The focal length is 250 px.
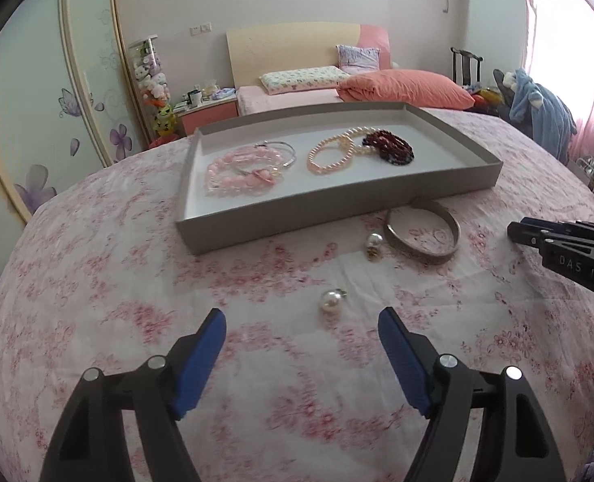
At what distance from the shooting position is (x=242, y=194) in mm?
229

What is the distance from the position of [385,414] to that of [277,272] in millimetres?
111

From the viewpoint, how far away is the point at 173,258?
183 mm

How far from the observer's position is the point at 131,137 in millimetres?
1522

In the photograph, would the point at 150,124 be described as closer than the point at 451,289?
No

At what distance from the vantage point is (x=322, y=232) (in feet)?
0.621

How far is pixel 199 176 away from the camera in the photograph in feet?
0.829

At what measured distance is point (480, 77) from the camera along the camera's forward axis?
168.8cm

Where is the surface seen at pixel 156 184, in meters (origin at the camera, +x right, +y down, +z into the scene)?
(-0.175, -0.071, 0.270)

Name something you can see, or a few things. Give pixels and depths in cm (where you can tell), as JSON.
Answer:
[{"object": "pink bead bracelet", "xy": [239, 177]}, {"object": "pearl bracelet", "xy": [333, 155]}, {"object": "silver bangle", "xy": [424, 236]}, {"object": "pearl earring", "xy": [331, 301], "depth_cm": 14.0}, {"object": "wardrobe", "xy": [40, 106]}, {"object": "grey tray", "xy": [337, 212], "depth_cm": 18.7}]

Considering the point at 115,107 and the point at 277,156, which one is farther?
the point at 115,107

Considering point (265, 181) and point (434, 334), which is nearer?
point (434, 334)

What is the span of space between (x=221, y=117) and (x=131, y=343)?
6.334 feet

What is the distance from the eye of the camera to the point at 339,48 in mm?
1674

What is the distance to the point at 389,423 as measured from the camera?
0.094 m

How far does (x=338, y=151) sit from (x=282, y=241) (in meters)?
0.150

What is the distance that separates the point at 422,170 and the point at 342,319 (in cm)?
19.6

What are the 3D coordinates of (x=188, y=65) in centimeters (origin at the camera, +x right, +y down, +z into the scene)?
(-91.8, -148.7, 156.8)
